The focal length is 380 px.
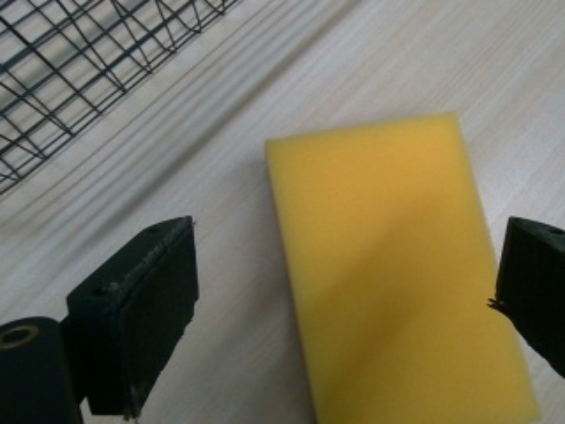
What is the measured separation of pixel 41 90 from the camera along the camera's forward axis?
0.161 m

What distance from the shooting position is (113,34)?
165 mm

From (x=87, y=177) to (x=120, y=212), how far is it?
0.019 metres

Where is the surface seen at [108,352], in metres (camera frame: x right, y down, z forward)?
(-0.028, 0.023, 0.065)

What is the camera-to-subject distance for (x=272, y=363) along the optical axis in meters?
0.148

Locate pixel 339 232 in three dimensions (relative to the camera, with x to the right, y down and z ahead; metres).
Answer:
(0.019, 0.007, 0.126)

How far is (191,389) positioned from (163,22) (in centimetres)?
14.7

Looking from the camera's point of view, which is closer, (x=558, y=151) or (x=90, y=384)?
(x=90, y=384)

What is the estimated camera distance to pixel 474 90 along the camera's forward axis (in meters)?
0.167

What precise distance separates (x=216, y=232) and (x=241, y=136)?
4.0 cm

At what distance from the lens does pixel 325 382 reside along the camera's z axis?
0.119 m

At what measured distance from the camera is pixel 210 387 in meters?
0.146

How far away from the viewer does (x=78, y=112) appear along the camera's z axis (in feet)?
0.524

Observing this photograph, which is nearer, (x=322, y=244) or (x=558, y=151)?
(x=322, y=244)

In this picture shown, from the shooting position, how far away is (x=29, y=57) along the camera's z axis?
0.532 feet

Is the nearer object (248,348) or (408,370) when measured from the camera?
(408,370)

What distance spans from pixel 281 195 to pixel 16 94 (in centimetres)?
11.0

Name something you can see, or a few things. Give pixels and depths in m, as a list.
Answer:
- sponge [396, 265]: 0.124 m
